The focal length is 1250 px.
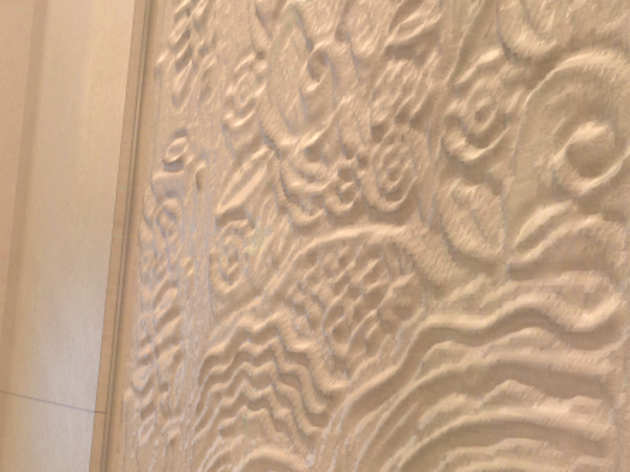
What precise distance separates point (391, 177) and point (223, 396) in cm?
34

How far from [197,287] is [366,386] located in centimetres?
36

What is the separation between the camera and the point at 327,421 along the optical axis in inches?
44.6

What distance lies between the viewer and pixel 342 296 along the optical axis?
1132 millimetres

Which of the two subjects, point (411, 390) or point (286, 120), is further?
point (286, 120)

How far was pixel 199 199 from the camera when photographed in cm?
141

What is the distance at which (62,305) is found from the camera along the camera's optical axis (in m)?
1.68

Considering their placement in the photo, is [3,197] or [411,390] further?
[3,197]

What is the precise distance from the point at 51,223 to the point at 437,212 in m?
0.87

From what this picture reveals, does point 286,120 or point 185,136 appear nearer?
point 286,120

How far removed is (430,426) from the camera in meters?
1.00

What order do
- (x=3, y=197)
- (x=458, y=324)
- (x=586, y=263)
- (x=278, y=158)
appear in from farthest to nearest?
(x=3, y=197), (x=278, y=158), (x=458, y=324), (x=586, y=263)

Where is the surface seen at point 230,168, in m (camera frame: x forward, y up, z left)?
(1.36, 0.07, 0.09)

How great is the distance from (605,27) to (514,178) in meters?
0.13

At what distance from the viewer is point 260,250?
1.27 meters

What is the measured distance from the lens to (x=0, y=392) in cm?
187

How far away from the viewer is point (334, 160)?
3.89ft

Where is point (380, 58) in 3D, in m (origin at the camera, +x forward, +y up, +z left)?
(1.13, 0.16, -0.06)

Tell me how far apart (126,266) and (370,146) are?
519 mm

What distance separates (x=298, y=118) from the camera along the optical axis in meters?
1.25

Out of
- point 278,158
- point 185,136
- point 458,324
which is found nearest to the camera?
point 458,324

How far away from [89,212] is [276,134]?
441 mm

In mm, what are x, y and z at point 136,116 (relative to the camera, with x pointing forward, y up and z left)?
(1577, 151, 225)
